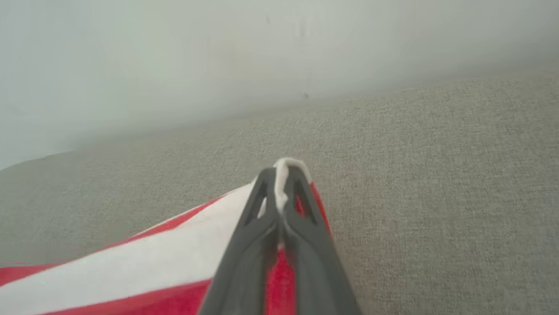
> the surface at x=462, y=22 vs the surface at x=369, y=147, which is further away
The surface at x=462, y=22
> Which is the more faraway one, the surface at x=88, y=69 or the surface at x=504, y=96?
The surface at x=88, y=69
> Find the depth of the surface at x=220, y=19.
377 millimeters
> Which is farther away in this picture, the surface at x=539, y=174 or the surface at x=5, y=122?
The surface at x=5, y=122
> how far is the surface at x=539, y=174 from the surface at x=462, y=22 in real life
225 millimeters
